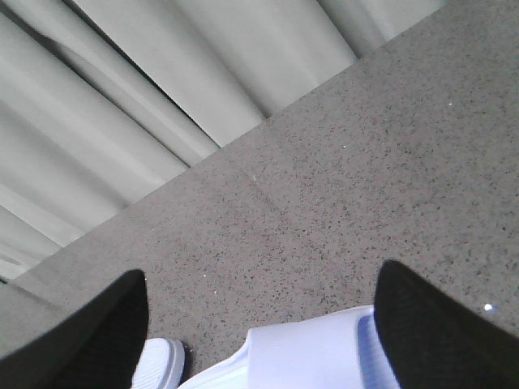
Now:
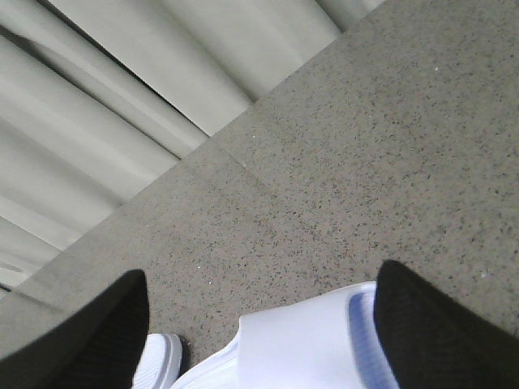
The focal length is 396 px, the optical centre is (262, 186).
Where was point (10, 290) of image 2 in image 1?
[6, 282]
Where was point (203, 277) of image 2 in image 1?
[209, 286]
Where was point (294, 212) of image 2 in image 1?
[303, 230]
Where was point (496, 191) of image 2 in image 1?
[503, 228]
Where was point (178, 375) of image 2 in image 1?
[180, 381]
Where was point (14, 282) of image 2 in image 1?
[10, 275]
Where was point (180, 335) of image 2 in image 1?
[183, 342]
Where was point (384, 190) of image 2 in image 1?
[394, 217]
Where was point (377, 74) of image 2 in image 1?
[391, 103]
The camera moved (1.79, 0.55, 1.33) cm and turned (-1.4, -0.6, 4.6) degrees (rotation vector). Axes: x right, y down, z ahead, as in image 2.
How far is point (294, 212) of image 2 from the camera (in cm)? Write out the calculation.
In image 1: (303, 230)
Lens distortion: small
Without the rotation = (303, 230) rotated by (1.4, 0.6, -4.6) degrees = (310, 217)
Disparity in x = 310 - 294 = 16 px
Pixels from centre = 310 - 262 = 48 px
Depth = (focal length * move right - pixels from centre * move ahead) / disparity = (396 * 1.79 - 48 * 1.33) / 16 = (708.84 - 63.84) / 16 = 645 / 16 = 40.3 cm
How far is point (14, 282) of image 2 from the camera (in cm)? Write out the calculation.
In image 1: (10, 275)
Lens distortion: small
Without the rotation = (10, 275) rotated by (1.4, 0.6, -4.6) degrees = (25, 284)
Disparity in x = 25 - 14 = 11 px
Pixels from centre = 25 - 262 = -237 px
Depth = (focal length * move right - pixels from centre * move ahead) / disparity = (396 * 1.79 - (-237) * 1.33) / 11 = (708.84 - (-315.21)) / 11 = 1024.05 / 11 = 93.1 cm
